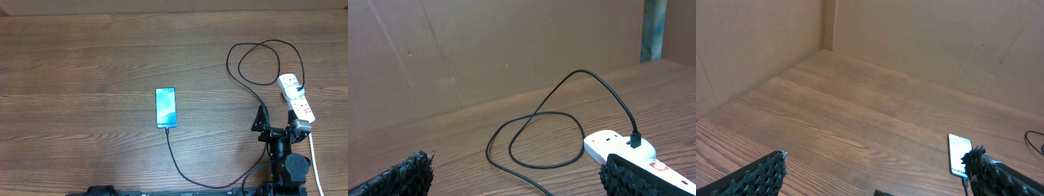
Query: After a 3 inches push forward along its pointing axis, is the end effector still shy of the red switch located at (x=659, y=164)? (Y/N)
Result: Y
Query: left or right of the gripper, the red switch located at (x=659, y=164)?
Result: right
